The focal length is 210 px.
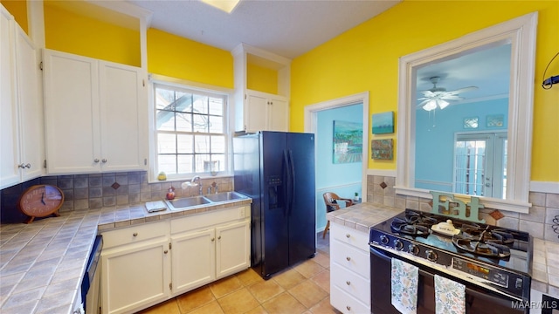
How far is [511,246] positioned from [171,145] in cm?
308

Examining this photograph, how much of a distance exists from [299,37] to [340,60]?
0.59 m

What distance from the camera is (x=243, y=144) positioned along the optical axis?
2625 millimetres

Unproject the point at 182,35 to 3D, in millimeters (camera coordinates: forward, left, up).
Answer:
(2488, 1170, 1477)

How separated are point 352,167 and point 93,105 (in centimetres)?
391

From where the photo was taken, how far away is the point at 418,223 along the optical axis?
1.56 metres

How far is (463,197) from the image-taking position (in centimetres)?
162

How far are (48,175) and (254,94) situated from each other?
223 centimetres

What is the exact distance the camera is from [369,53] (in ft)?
7.29

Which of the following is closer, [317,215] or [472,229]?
[472,229]

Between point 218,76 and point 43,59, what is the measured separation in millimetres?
1609

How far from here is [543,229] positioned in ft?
4.24

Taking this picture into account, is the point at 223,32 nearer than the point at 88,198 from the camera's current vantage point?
No

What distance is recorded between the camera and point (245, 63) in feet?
9.09

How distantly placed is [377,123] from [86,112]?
2706mm

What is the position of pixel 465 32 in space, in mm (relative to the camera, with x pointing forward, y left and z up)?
(1593, -1440, 966)

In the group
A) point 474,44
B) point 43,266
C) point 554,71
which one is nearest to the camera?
point 43,266

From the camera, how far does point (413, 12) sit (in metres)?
1.87

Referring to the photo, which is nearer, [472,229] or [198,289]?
[472,229]

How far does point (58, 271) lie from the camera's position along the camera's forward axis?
971mm

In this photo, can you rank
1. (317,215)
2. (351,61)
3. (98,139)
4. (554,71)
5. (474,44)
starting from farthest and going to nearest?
1. (317,215)
2. (351,61)
3. (98,139)
4. (474,44)
5. (554,71)

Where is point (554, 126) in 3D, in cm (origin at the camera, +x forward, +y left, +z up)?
(127, -170, 19)

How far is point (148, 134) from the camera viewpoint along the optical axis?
219 cm
